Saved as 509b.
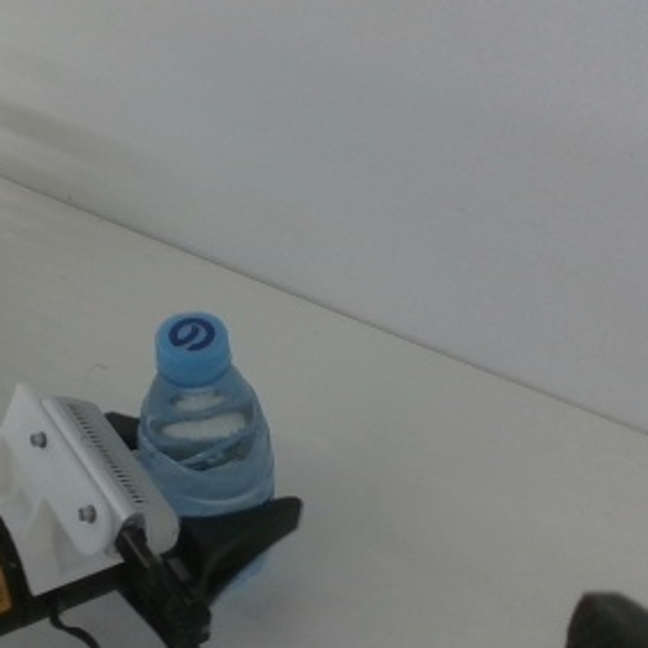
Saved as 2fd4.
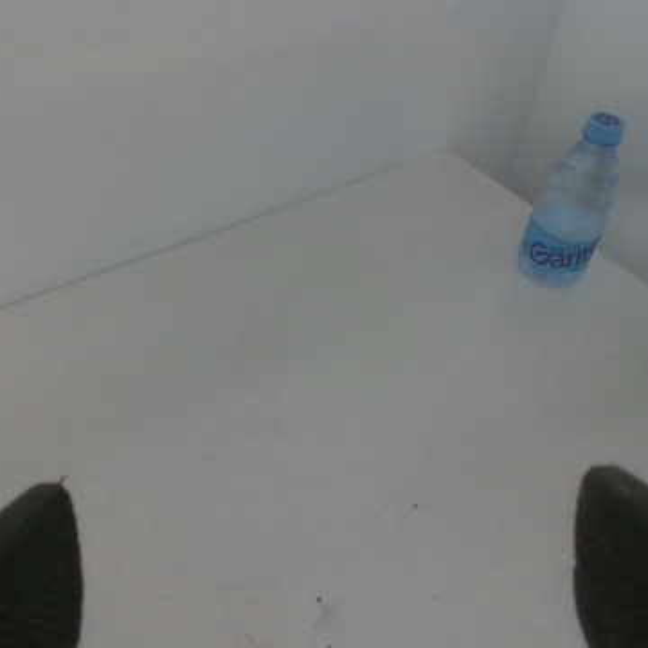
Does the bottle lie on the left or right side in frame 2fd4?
right
